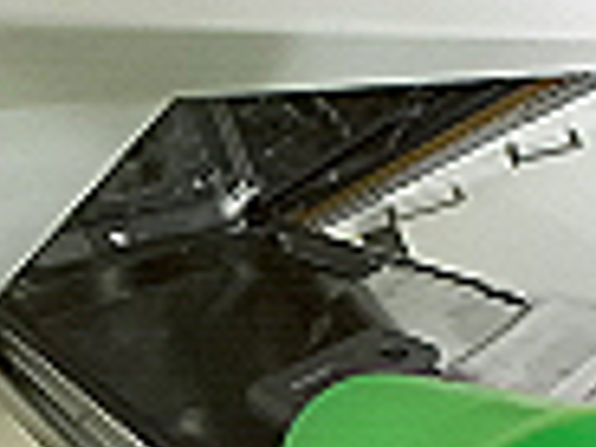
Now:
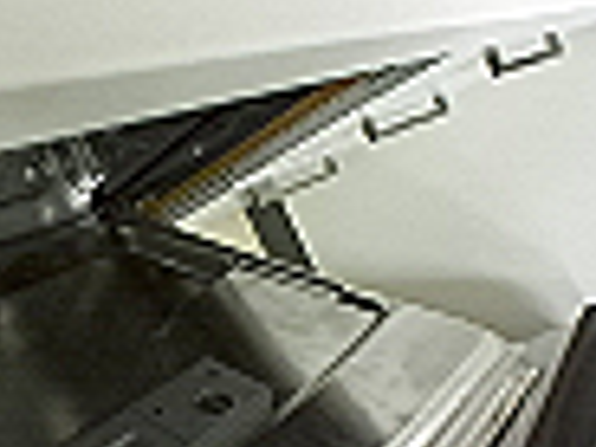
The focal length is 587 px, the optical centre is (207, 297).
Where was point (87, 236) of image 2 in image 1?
[242, 238]
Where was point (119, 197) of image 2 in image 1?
[271, 208]
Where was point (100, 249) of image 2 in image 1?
[259, 248]
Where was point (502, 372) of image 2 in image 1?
out of view
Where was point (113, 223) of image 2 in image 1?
[265, 229]
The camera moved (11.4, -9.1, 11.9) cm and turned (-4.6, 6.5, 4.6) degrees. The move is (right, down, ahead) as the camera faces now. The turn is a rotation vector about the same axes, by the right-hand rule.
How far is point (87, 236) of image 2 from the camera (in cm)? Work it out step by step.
Same point in image 1: (242, 238)
Lens distortion: small
With the camera's turn undone = (242, 238) rotated by (4.6, -6.5, -4.6) degrees = (169, 190)
Disparity in x = 169 - 87 = 82 px
Pixels from centre = 169 - 207 = -38 px
Depth = (focal length * move right - pixels from centre * move ahead) / disparity = (587 * 11.4 - (-38) * 11.9) / 82 = (6691.8 - (-452.2)) / 82 = 7144 / 82 = 87.1 cm
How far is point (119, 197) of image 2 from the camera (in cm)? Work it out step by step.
Same point in image 1: (271, 208)
Lens distortion: small
With the camera's turn undone = (271, 208) rotated by (4.6, -6.5, -4.6) degrees = (195, 157)
Disparity in x = 195 - 119 = 76 px
Pixels from centre = 195 - 207 = -12 px
Depth = (focal length * move right - pixels from centre * move ahead) / disparity = (587 * 11.4 - (-12) * 11.9) / 76 = (6691.8 - (-142.8)) / 76 = 6834.6 / 76 = 89.9 cm
